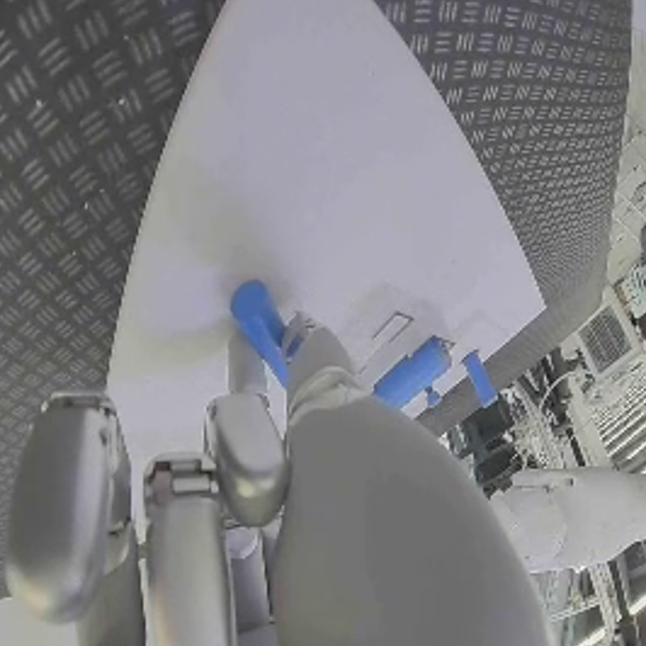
How far does the camera sit from the surface at (290, 110)? Reply in plain English. -> The surface at (290, 110) sits about 8.5 centimetres away.
How far does the camera sit from the surface at (244, 234)? Reply in plain English. -> The surface at (244, 234) sits about 10.6 centimetres away.
How far does the camera sit from the surface at (423, 307)? Reply in plain English. -> The surface at (423, 307) sits about 19.3 centimetres away.
How far does the camera sit from the surface at (302, 64)? Reply in plain English. -> The surface at (302, 64) sits about 7.8 centimetres away.
How far does the camera sit from the surface at (297, 163)? Reply in plain English. -> The surface at (297, 163) sits about 9.7 centimetres away.
